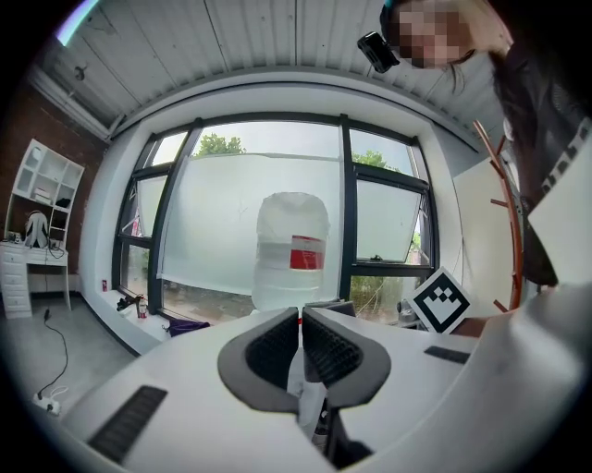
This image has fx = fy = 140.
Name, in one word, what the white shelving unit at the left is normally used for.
Storage
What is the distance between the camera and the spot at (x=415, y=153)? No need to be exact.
roughly 115 cm
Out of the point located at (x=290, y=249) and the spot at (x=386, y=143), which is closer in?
the point located at (x=290, y=249)
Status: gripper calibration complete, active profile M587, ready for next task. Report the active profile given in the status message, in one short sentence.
The active profile is M587.
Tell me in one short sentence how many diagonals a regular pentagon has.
A regular pentagon has five diagonals.
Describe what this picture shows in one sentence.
A fisheye view shows a black two-fingered gripper in front of a translucent white container with a red label, with large windows behind it, white shelving on the left and a person leaning in on the right.
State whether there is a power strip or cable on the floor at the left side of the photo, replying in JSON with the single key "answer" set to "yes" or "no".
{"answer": "yes"}
